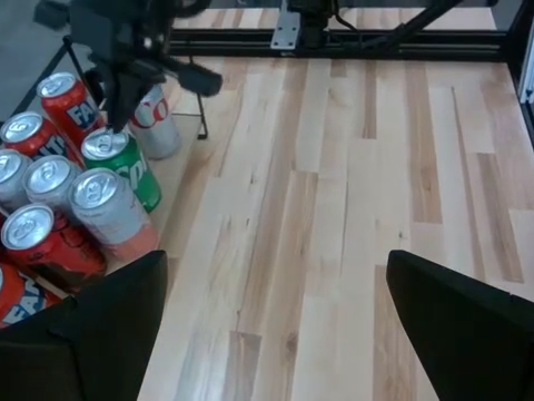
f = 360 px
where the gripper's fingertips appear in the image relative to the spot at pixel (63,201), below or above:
below
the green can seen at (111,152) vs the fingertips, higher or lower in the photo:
higher
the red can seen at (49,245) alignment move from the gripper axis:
left 8.1 in; down 4.2 in
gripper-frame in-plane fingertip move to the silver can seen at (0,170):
left 11.5 in; down 2.0 in
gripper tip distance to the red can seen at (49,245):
12.7 in
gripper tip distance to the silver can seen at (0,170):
16.6 in
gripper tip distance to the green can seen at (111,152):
13.7 in
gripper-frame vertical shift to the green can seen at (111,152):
down 1.2 in
